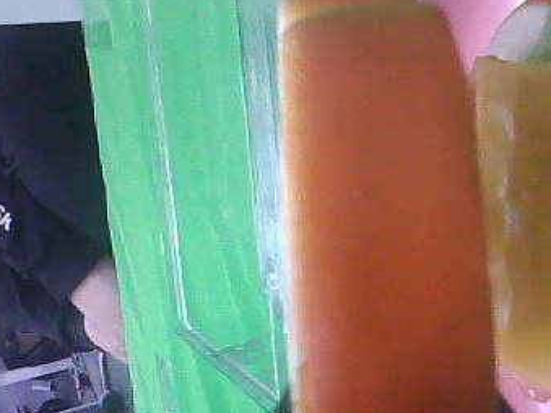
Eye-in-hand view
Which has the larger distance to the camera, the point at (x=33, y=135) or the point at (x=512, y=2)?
The point at (x=33, y=135)
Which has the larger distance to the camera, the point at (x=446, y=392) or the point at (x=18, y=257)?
The point at (x=18, y=257)
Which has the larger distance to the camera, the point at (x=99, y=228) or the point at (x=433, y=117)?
The point at (x=99, y=228)
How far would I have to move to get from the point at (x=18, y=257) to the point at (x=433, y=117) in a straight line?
Roughly 84.3cm
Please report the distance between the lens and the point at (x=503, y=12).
Roughly 21.6cm
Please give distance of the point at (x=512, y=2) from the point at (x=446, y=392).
Roughly 16.3cm
